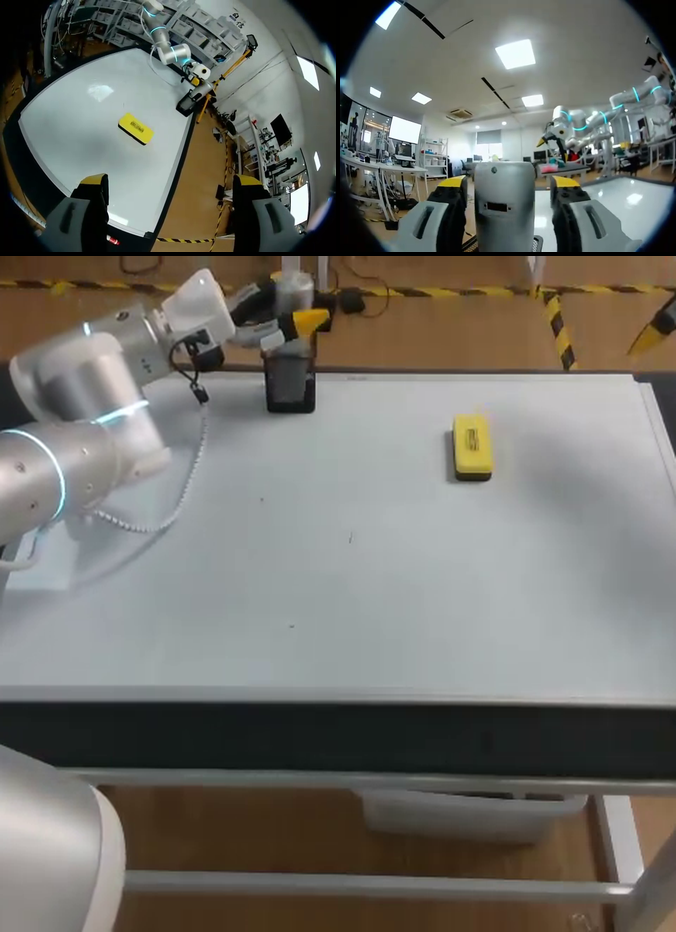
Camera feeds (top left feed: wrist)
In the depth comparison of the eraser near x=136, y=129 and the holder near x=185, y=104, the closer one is the eraser.
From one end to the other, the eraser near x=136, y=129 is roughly 0.112 m.
